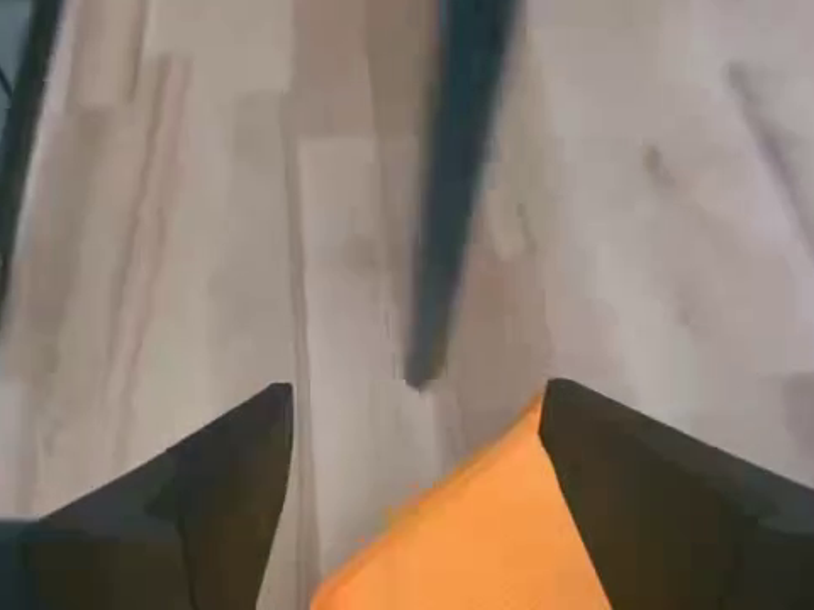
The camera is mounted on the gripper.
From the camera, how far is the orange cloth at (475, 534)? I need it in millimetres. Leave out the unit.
183
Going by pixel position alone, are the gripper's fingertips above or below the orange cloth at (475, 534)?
above
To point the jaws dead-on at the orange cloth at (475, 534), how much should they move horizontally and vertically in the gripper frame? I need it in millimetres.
25 right, 79 down
